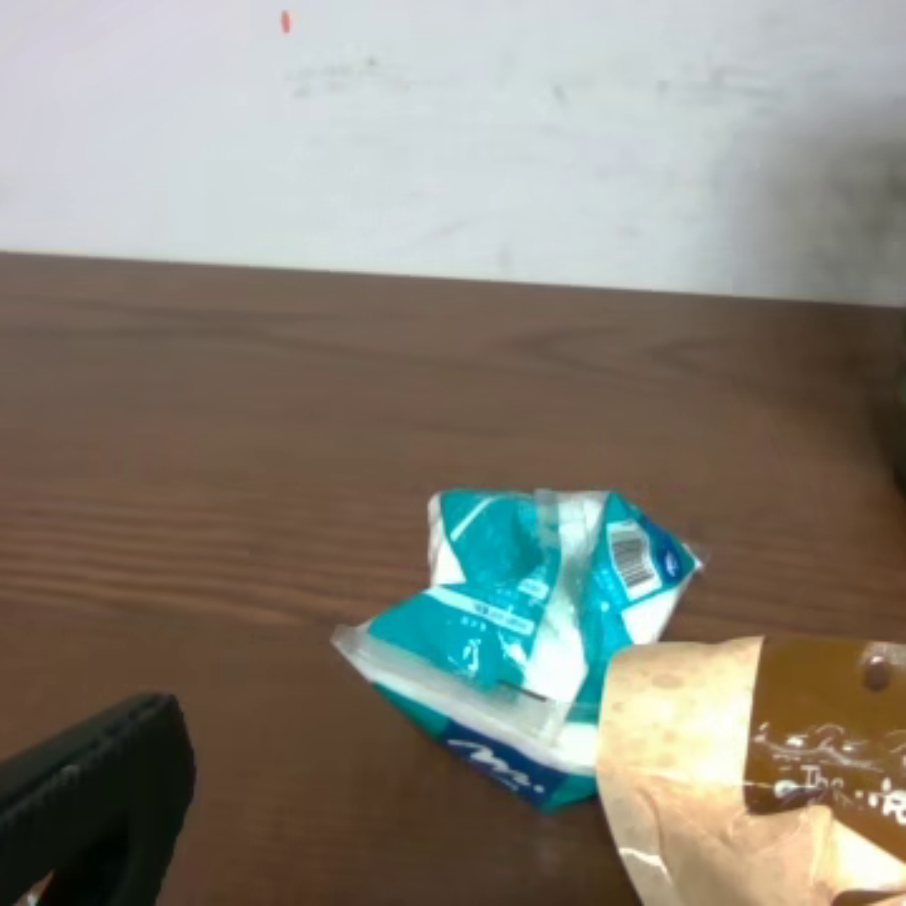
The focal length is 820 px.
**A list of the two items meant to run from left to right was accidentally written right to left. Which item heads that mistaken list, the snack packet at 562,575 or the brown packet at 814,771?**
The brown packet

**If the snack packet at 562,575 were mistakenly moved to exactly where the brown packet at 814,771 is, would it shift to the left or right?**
Right

